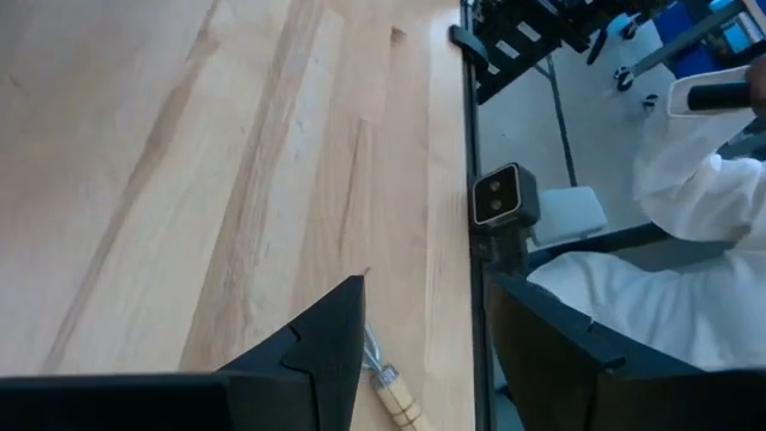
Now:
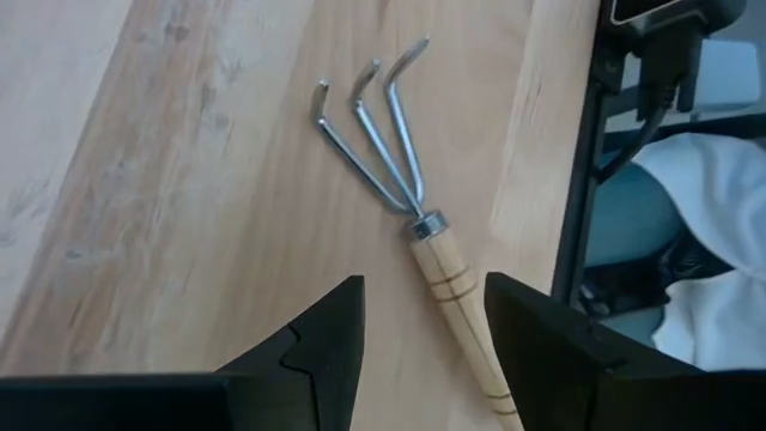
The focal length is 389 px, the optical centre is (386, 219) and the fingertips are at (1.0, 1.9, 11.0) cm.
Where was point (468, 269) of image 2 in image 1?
[415, 400]
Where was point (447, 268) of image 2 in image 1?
[401, 403]
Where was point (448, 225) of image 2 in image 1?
[398, 373]
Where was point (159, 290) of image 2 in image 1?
out of view
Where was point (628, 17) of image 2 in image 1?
[484, 220]
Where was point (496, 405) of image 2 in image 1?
out of view
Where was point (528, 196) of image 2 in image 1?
[446, 342]
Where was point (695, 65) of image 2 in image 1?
[524, 245]
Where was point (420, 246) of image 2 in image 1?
[383, 391]
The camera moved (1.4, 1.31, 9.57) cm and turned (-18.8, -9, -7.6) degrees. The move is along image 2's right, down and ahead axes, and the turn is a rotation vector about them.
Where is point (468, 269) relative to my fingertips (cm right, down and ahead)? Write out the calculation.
Match in image 1: (415, 400)
Lens distortion: small
Corrected for the turn = (415, 400) rotated by (18.8, 9, 7.6) degrees = (458, 269)
Disparity in x = 458 - 468 = -10 px
Pixels from centre = 458 - 386 = 72 px
Depth = (focal length * move right - pixels from centre * move ahead) / disparity = (389 * 1.4 - 72 * 9.57) / (-10) = (544.6 - 689.04) / (-10) = -144.44 / (-10) = 14.4 cm
Right of the camera = (x - centre x) * depth / focal length = (468 - 386) * 14.4 / 389 = 3.0 cm
Down from the camera = (y - centre y) * depth / focal length = (269 - 219) * 14.4 / 389 = 1.9 cm
From the fingertips = (right, down, depth) - fingertips = (3.0, 1.9, 14.4) - (1.0, 1.9, 11.0) = (2.0, 0.0, 3.4) cm
If I closed now, would that point be between the fingertips? no
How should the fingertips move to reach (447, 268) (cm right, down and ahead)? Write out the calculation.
Match in image 1: (401, 403)
Lens distortion: small
Corrected for the turn = (401, 403) rotated by (18.8, 9, 7.6) degrees = (444, 269)
Disparity in x = 444 - 447 = -3 px, too small to triangulate
Depth by eye ~ 13.8 cm
Right of the camera = (x - centre x) * depth / focal length = (447 - 386) * 13.8 / 389 = 2.2 cm
Down from the camera = (y - centre y) * depth / focal length = (268 - 219) * 13.8 / 389 = 1.7 cm
From the fingertips = (right, down, depth) - fingertips = (2.2, 1.7, 13.8) - (1.0, 1.9, 11.0) = (1.2, -0.2, 2.8) cm
If I closed now, would that point be between the fingertips? no
